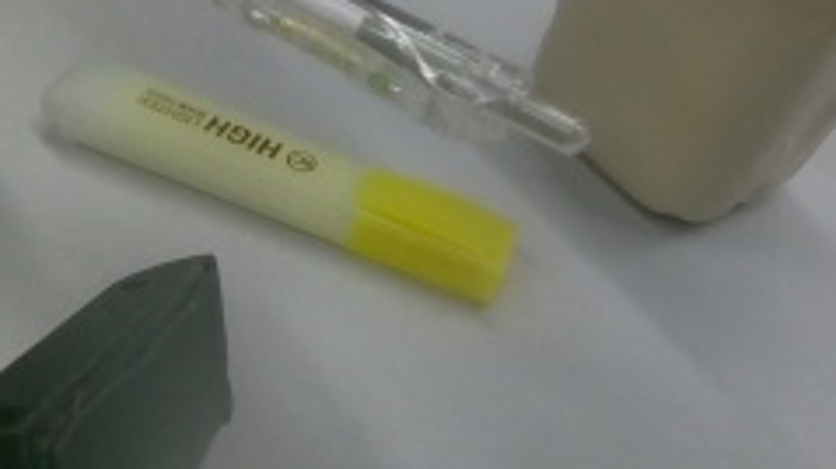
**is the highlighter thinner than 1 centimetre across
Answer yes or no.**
no

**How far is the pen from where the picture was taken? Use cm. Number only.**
12

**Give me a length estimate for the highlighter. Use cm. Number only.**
12

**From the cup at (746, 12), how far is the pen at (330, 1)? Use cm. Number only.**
11

